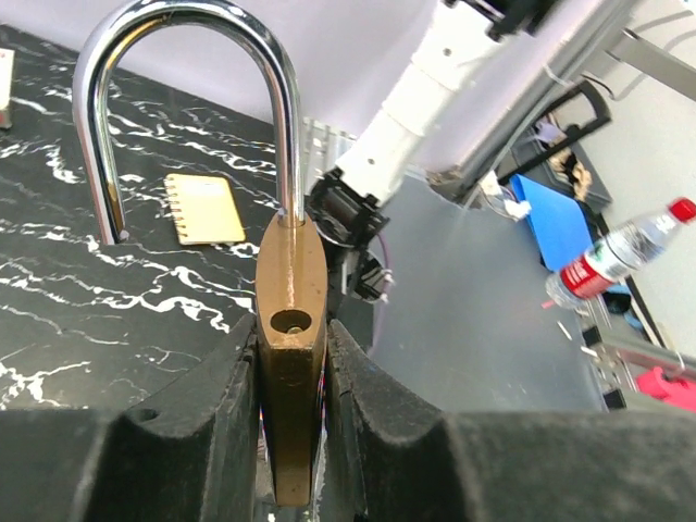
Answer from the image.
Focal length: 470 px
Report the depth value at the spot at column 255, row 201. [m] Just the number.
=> 0.632
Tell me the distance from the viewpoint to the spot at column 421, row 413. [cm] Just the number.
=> 7.3
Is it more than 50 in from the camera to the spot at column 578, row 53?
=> no
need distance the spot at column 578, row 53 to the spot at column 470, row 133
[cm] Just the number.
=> 18.8
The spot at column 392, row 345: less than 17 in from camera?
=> no
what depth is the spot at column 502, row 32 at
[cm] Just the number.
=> 38.3
